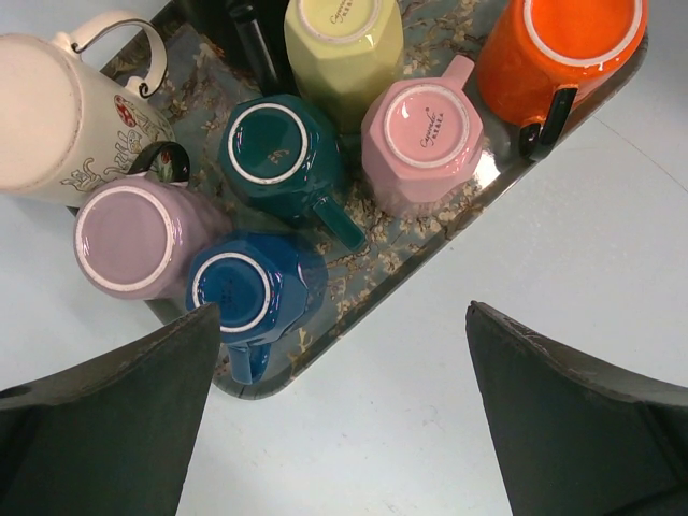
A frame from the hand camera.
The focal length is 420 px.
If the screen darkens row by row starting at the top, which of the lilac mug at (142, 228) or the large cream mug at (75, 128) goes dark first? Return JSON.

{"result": "the large cream mug"}

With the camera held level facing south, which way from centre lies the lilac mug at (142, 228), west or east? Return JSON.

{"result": "east"}

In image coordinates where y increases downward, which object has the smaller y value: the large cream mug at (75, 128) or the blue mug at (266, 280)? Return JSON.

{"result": "the large cream mug"}

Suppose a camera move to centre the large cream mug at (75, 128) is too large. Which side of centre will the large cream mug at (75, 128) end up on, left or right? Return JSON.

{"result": "right"}

